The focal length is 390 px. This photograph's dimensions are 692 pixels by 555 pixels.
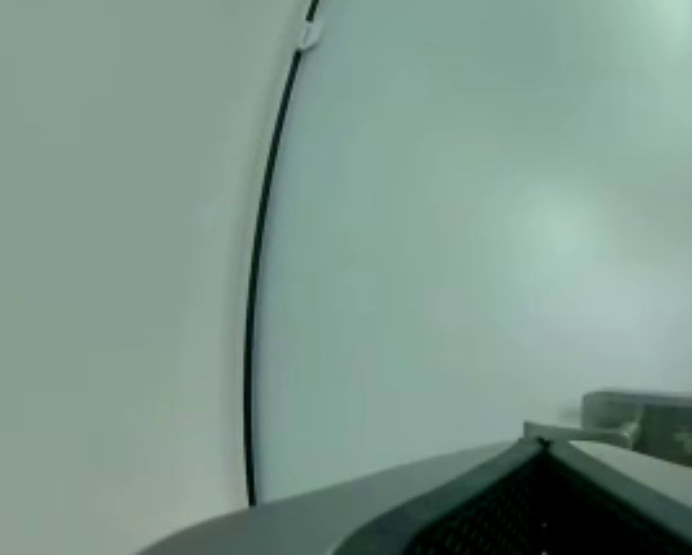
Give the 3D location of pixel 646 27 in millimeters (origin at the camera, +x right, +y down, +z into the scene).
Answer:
(356, -346, 352)

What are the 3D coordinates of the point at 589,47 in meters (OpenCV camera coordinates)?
(0.298, -0.323, 0.410)

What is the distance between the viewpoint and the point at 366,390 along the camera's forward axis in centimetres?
61.8

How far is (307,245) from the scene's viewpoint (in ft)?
2.51

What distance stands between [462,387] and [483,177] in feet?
0.94

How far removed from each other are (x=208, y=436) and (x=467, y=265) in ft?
2.23

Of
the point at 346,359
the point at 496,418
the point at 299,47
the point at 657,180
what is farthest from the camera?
the point at 299,47

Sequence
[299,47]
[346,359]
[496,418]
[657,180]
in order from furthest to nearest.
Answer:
[299,47] → [346,359] → [496,418] → [657,180]

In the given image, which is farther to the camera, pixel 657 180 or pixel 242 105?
pixel 242 105

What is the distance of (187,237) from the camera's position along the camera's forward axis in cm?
88.5

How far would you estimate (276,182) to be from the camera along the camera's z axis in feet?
2.86

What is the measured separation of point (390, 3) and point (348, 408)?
2.514 feet

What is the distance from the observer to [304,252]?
2.523ft

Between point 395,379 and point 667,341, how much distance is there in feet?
1.25

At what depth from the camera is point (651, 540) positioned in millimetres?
48

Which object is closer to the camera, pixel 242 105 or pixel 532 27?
pixel 532 27

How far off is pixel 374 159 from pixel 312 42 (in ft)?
1.38

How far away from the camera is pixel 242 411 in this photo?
836 mm

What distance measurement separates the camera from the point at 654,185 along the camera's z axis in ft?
1.10

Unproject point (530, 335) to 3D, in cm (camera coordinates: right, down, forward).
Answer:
(21.2, 7.3, 43.0)

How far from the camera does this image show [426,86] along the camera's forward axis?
61.1 cm

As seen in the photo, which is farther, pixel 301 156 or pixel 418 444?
pixel 301 156

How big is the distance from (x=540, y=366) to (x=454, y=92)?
1.420ft
